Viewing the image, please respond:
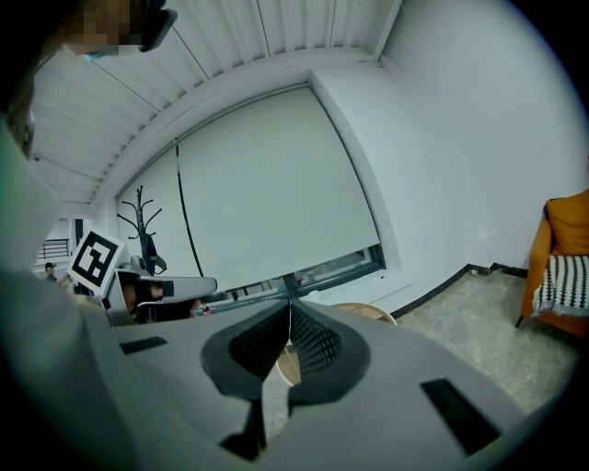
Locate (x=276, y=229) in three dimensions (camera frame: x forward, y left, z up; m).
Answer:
(1.165, 0.149, 0.034)

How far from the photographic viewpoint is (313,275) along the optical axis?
1.567 meters

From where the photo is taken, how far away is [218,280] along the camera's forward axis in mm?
1206

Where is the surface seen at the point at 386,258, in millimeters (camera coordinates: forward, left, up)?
(1106, -832, -229)

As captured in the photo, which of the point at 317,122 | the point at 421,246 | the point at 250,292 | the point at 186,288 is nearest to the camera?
the point at 186,288

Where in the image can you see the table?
[365,315]

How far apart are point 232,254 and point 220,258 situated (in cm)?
13.5

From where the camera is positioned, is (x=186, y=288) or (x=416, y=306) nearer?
(x=186, y=288)

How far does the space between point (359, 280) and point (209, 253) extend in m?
1.436

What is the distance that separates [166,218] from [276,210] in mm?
1309

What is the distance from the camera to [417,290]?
36.04 inches

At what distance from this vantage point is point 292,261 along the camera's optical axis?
1160mm

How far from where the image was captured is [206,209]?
120.5 centimetres

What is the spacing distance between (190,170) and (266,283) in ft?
4.946

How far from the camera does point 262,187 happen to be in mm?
1168

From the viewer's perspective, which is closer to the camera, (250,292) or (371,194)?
(371,194)

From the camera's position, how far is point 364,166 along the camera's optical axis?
98.9cm

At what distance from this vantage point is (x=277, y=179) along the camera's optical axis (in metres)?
1.160
